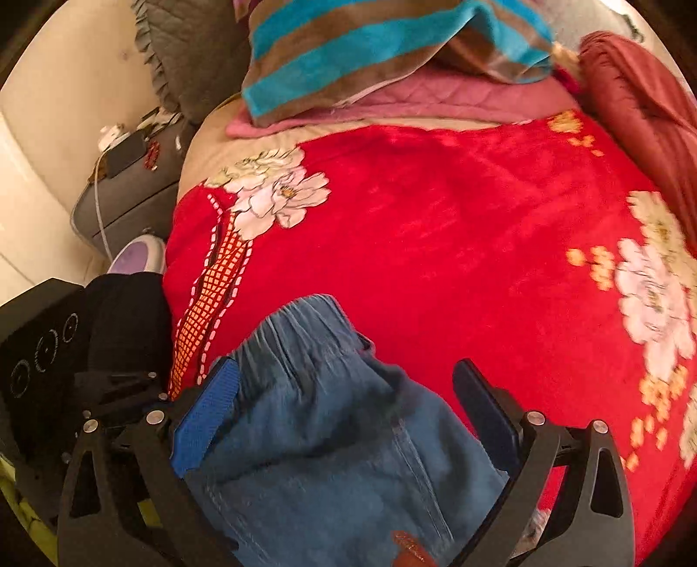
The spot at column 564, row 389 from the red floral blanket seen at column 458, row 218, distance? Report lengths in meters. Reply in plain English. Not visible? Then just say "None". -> Approximately 0.156m.
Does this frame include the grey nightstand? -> yes
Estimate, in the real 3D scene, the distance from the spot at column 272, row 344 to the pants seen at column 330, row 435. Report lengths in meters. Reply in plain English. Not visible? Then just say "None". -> Approximately 0.047m.
